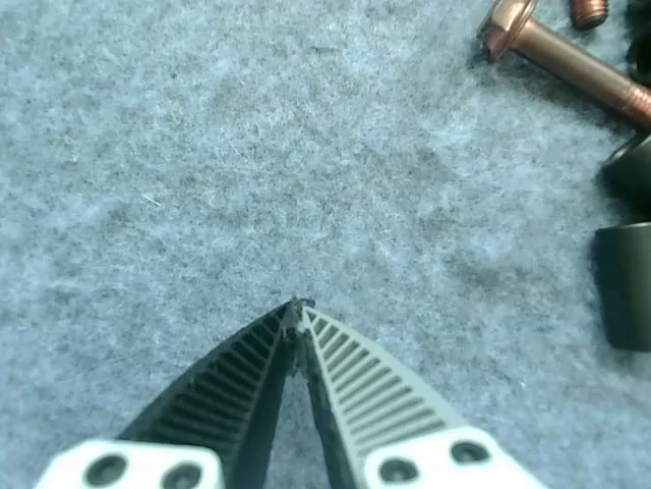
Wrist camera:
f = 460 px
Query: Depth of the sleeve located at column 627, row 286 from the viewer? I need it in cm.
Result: Roughly 12.4 cm.
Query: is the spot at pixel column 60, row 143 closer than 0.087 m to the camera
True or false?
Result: False.
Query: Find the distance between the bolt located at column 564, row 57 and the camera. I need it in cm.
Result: Depth: 13.3 cm.
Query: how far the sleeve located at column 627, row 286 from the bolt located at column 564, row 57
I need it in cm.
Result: Around 6.7 cm.
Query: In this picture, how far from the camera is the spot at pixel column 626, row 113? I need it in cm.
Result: The depth is 13.6 cm.
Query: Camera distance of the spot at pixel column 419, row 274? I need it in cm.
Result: 13.7 cm, roughly.
